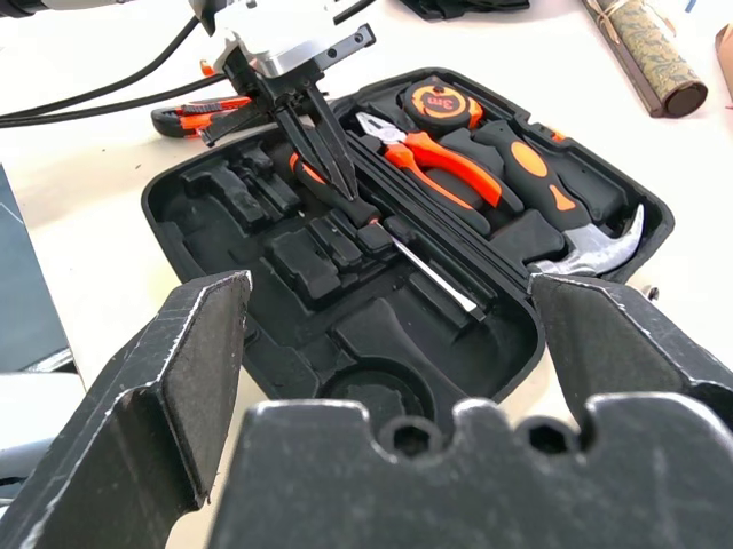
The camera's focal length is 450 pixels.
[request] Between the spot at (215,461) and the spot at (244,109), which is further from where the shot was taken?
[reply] the spot at (244,109)
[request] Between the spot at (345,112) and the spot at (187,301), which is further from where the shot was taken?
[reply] the spot at (345,112)
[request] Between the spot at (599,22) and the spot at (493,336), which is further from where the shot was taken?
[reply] the spot at (599,22)
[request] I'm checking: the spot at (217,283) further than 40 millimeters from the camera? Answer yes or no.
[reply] yes
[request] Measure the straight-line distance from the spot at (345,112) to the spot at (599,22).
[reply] around 383 millimeters
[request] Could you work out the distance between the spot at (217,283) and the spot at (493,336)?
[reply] around 198 millimeters
